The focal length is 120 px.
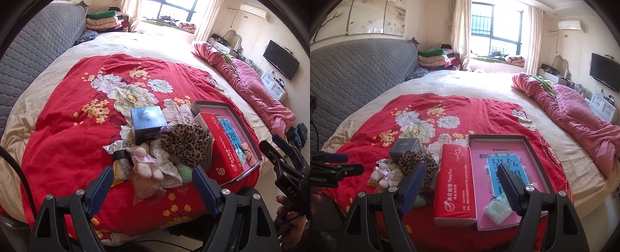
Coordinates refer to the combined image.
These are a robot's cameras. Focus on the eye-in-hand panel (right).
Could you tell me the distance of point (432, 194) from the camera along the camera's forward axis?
0.839ft

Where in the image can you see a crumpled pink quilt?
(581, 120)

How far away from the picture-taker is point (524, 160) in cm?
35.8

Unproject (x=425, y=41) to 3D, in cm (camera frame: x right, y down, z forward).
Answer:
(-87.6, -214.3, 210.0)

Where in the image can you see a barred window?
[496, 29]

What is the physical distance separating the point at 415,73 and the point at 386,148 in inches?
52.40

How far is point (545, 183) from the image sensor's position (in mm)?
271

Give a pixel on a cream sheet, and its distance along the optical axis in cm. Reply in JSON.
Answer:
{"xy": [484, 85], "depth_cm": 107.2}

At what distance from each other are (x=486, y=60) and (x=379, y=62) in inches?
97.65

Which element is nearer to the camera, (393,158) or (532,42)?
(393,158)

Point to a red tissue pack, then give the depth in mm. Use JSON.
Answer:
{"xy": [454, 184], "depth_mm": 205}

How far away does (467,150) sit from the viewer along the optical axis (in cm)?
28.4

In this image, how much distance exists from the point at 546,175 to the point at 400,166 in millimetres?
403

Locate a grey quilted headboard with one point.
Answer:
(358, 66)

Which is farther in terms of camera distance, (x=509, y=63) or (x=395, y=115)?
(x=509, y=63)

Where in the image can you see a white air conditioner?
(569, 25)

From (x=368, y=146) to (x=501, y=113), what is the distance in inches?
25.19

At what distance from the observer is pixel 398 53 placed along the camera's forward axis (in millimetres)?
1038

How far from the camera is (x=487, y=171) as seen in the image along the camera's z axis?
327 millimetres

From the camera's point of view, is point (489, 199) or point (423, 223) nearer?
point (423, 223)

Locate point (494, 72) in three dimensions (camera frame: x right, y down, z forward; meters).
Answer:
(0.795, -1.497, 2.636)

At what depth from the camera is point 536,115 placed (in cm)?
65.8

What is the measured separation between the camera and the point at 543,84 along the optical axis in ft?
2.778
